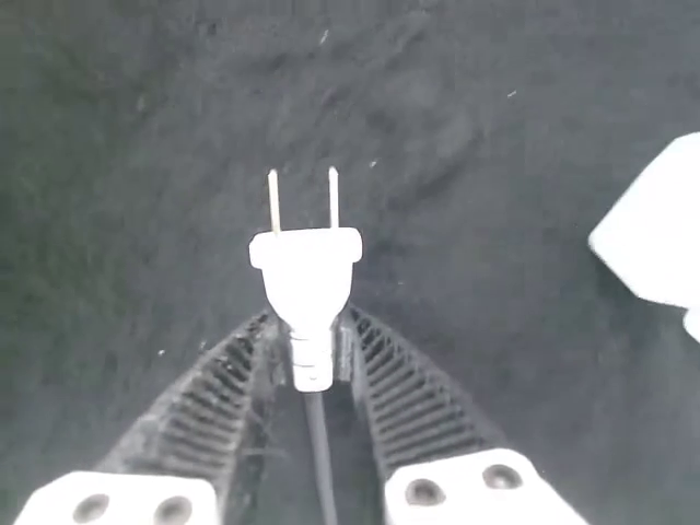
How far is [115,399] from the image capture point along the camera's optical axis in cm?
13.4

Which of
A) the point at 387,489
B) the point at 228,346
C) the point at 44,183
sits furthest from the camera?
the point at 44,183

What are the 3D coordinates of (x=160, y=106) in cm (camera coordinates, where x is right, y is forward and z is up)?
(-4.9, 13.3, 3.9)

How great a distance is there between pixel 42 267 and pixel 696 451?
212mm

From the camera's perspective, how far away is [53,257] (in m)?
0.130

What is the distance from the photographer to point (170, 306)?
0.136m

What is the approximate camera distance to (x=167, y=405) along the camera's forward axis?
0.090 meters

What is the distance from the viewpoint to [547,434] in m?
0.157

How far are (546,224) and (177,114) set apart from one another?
113 mm

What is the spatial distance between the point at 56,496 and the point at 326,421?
0.082 metres

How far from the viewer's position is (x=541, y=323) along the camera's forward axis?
0.155 meters

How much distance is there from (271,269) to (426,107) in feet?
0.226

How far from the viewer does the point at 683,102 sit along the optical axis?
0.533ft

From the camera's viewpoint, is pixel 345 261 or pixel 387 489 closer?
pixel 387 489

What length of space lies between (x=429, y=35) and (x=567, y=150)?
55 mm

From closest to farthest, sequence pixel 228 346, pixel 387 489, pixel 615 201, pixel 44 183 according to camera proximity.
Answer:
pixel 387 489
pixel 228 346
pixel 44 183
pixel 615 201

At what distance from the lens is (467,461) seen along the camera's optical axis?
0.078 m

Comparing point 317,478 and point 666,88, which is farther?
point 666,88

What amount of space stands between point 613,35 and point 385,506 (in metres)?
0.156

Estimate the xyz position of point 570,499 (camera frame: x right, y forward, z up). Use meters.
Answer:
(0.072, 0.159, -0.078)

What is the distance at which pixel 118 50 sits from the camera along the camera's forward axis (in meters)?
0.131

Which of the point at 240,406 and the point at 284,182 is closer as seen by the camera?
the point at 240,406

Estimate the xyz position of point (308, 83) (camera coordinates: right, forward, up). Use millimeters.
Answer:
(-10, 140, 48)
